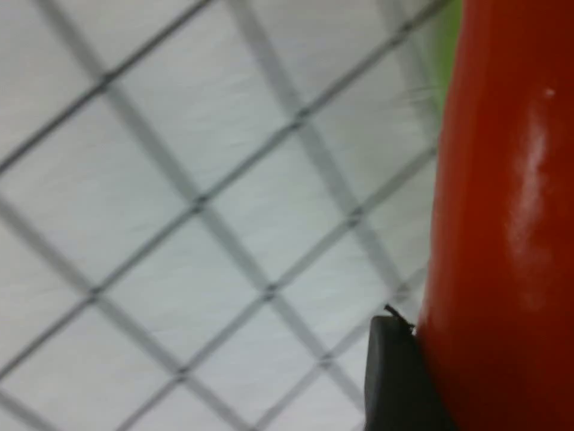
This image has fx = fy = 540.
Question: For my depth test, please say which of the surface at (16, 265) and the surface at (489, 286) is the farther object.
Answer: the surface at (16, 265)

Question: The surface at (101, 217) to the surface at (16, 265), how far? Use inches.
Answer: Close to 1.0 inches.

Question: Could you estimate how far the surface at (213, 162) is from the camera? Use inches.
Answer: 6.2 inches, roughly.

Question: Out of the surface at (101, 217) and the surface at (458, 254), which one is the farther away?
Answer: My answer is the surface at (101, 217).

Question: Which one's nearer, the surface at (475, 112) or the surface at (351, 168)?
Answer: The surface at (475, 112) is nearer the lens.

